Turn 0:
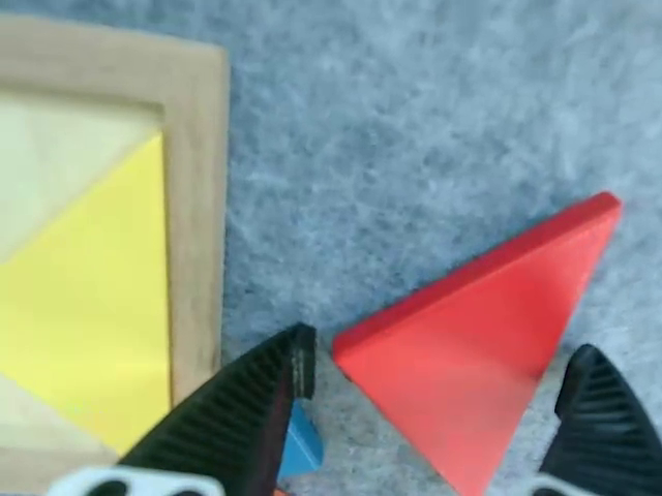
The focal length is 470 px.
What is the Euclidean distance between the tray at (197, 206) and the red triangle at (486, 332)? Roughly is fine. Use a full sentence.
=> The tray at (197, 206) and the red triangle at (486, 332) are 7 cm apart.
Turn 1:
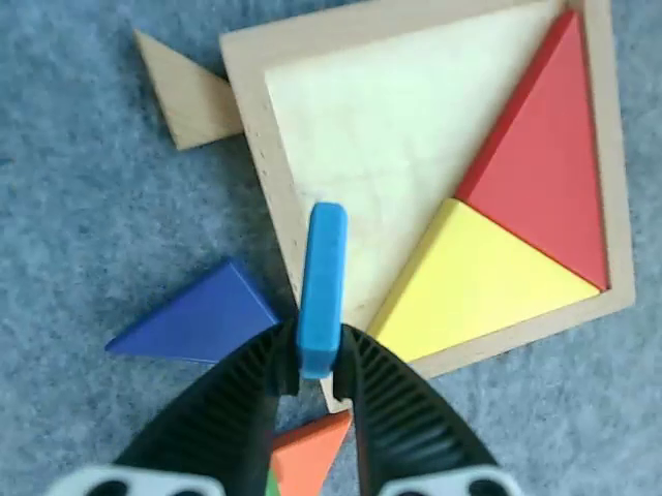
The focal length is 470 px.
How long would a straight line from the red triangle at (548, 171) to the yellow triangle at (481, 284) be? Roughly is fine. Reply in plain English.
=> Straight-line distance, the red triangle at (548, 171) to the yellow triangle at (481, 284): 4 cm.
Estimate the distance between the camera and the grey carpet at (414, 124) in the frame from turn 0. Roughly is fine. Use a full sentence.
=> The grey carpet at (414, 124) in the frame from turn 0 has a depth from the camera of 9 cm.
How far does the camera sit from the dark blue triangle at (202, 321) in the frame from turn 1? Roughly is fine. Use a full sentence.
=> The range from the camera to the dark blue triangle at (202, 321) in the frame from turn 1 is 15 cm.
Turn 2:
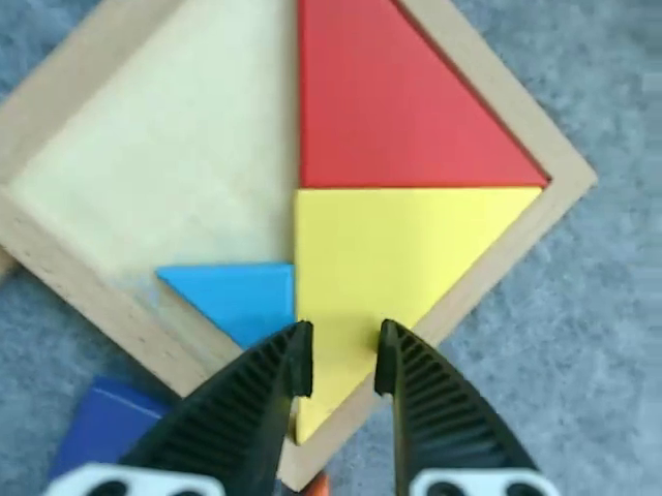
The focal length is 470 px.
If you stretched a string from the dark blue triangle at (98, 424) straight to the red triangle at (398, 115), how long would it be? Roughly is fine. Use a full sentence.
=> From the dark blue triangle at (98, 424) to the red triangle at (398, 115) it is 11 cm.
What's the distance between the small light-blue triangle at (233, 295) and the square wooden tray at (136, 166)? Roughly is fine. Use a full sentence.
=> As the crow flies, the small light-blue triangle at (233, 295) to the square wooden tray at (136, 166) is 4 cm.
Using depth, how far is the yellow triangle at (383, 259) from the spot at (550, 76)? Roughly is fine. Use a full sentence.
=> A straight line from the yellow triangle at (383, 259) to the spot at (550, 76) would be 7 cm long.
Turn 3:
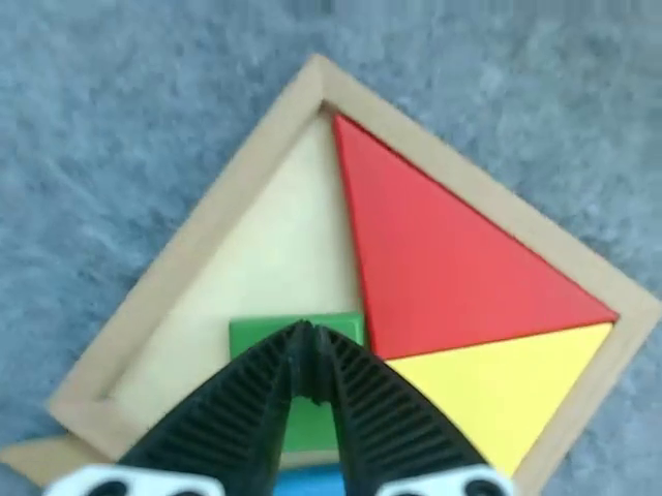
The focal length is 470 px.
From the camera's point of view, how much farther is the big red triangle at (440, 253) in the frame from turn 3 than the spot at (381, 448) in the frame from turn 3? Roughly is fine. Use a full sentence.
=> The depth offset of the big red triangle at (440, 253) in the frame from turn 3 relative to the spot at (381, 448) in the frame from turn 3 is 5 cm.
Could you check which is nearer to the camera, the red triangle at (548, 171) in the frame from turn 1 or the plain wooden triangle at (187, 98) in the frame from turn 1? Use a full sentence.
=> Comparing the red triangle at (548, 171) in the frame from turn 1 with the plain wooden triangle at (187, 98) in the frame from turn 1, the nearer to the camera is the plain wooden triangle.
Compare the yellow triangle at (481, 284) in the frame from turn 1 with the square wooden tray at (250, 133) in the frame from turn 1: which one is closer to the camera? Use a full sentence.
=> Weighing the yellow triangle at (481, 284) in the frame from turn 1 against the square wooden tray at (250, 133) in the frame from turn 1 for camera distance, the nearer is the square wooden tray.
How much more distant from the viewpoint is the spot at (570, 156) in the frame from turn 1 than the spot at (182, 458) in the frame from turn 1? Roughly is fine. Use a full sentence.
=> From the viewpoint, the spot at (570, 156) in the frame from turn 1 is farther than the spot at (182, 458) in the frame from turn 1 by approximately 8 cm.
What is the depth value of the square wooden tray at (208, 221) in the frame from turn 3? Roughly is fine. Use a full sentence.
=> The estimated depth of the square wooden tray at (208, 221) in the frame from turn 3 from the camera is 13 cm.
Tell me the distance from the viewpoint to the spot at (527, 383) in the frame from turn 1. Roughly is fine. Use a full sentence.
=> The camera is separated from the spot at (527, 383) in the frame from turn 1 by 18 cm.
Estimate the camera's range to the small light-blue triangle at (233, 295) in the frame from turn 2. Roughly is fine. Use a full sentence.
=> The distance from the camera to the small light-blue triangle at (233, 295) in the frame from turn 2 comes out to 12 cm.
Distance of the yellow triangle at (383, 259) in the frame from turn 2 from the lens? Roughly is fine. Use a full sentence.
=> The depth of the yellow triangle at (383, 259) in the frame from turn 2 is 13 cm.
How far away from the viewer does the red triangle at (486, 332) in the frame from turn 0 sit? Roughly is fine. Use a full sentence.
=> The red triangle at (486, 332) in the frame from turn 0 lies at roughly 10 cm from the camera.
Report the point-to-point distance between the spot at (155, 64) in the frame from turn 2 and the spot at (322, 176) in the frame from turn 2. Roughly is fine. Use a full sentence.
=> The direct distance between the spot at (155, 64) in the frame from turn 2 and the spot at (322, 176) in the frame from turn 2 works out to 5 cm.
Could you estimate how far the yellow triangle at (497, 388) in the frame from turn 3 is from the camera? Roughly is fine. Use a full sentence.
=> Along the camera's viewing axis, the yellow triangle at (497, 388) in the frame from turn 3 is 13 cm out.
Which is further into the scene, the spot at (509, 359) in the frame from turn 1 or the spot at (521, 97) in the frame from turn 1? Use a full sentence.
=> When the spot at (509, 359) in the frame from turn 1 and the spot at (521, 97) in the frame from turn 1 are compared by camera distance, the farther is the spot at (509, 359) in the frame from turn 1.
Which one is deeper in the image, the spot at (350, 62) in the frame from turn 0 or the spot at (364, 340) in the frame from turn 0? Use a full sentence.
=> From the camera's viewpoint, the farther of the spot at (364, 340) in the frame from turn 0 and the spot at (350, 62) in the frame from turn 0 is the spot at (364, 340) in the frame from turn 0.
